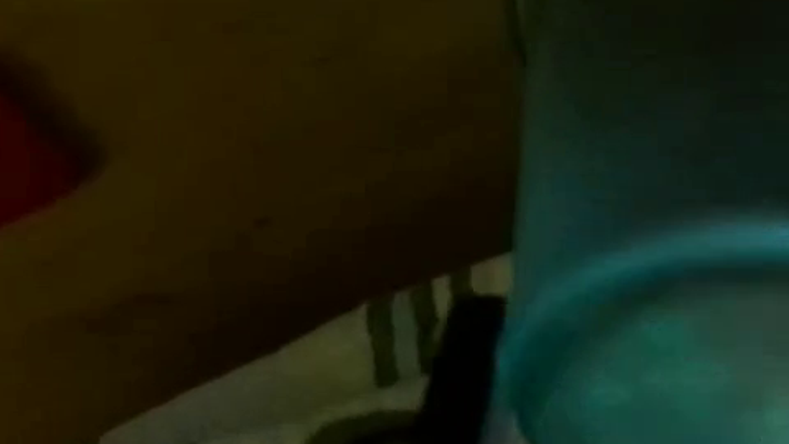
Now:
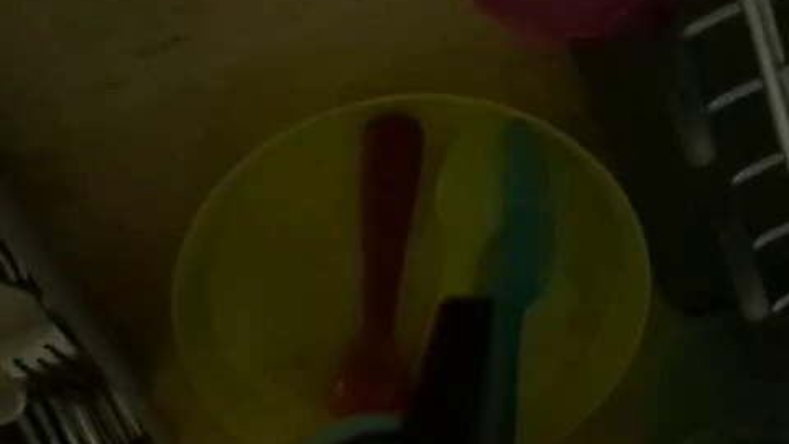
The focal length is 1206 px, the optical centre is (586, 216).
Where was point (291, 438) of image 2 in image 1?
out of view
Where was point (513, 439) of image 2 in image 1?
out of view
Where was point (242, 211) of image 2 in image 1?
out of view
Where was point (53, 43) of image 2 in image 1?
out of view
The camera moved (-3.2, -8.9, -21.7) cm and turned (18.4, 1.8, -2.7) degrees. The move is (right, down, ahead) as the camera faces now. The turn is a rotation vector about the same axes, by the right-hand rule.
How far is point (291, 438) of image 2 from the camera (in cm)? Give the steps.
Match in image 1: out of view, so can't triangulate
Depth by eye ≈ 50.5 cm
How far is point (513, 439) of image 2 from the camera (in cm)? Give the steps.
Match in image 1: out of view, so can't triangulate
Depth by eye ≈ 50.2 cm
